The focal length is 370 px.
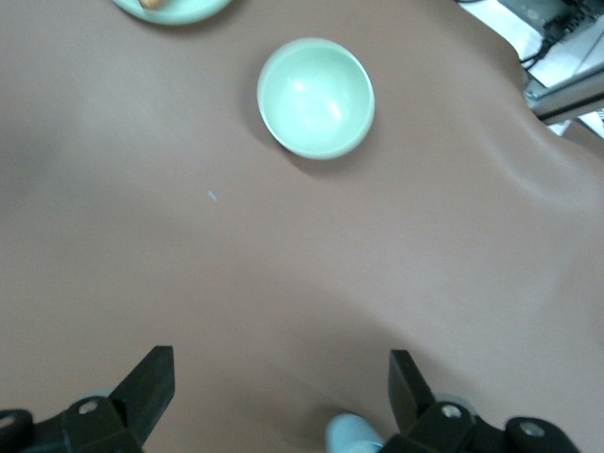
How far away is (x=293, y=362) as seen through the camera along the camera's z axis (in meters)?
0.485

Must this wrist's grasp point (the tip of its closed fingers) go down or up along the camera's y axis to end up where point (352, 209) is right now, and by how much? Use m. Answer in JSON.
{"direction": "up", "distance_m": 0.091}

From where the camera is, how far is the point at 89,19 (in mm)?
446

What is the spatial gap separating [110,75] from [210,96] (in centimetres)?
12.4

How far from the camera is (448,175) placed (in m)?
0.502

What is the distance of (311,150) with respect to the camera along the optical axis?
1.481 ft

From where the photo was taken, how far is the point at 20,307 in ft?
1.462

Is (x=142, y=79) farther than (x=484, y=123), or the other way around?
(x=484, y=123)

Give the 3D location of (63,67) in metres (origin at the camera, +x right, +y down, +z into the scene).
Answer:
(-0.295, -0.200, 0.444)

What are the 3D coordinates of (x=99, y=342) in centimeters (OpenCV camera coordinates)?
(-25.9, 14.0, 45.7)

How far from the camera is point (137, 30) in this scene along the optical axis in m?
0.452

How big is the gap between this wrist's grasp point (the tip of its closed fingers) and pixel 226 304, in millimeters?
324

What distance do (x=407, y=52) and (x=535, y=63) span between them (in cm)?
18.7

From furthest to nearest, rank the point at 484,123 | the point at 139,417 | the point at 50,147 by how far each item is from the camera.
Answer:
the point at 484,123
the point at 50,147
the point at 139,417

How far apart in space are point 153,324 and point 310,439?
0.260 m

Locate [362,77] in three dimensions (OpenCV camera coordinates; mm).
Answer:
(69, -183, 436)

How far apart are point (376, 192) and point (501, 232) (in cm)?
19.2

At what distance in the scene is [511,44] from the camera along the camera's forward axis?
0.510 meters

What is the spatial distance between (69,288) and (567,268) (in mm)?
680

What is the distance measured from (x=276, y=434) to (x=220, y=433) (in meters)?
0.074

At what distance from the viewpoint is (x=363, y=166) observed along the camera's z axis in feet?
1.603

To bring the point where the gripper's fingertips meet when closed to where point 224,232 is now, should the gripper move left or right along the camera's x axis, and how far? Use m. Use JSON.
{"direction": "left", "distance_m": 0.094}

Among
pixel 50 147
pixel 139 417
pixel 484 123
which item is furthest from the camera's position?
pixel 484 123

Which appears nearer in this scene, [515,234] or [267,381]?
[267,381]

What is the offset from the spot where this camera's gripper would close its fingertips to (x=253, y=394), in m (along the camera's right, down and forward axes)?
(-0.058, 0.154, 0.316)

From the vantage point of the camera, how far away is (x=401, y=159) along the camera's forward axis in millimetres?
494

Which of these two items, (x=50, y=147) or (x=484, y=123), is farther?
(x=484, y=123)
